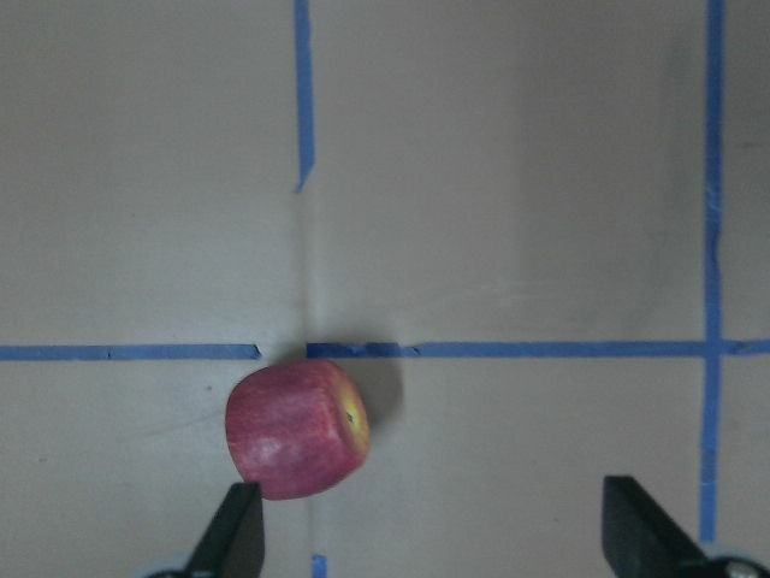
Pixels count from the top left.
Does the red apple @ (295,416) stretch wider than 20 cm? no
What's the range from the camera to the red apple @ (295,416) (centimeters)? 30.3 cm
